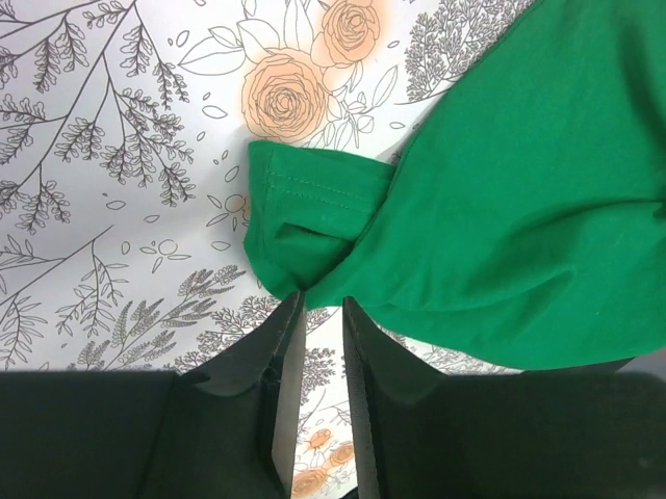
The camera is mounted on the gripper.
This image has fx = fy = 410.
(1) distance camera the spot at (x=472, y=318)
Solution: About 26.4 cm.
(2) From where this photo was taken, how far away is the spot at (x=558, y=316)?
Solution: About 29.6 cm.
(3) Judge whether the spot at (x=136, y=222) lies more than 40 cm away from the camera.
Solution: No.
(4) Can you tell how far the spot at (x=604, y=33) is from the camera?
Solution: About 22.0 cm.
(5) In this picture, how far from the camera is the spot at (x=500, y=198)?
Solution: About 24.8 cm.
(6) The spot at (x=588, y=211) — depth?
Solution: About 27.4 cm.
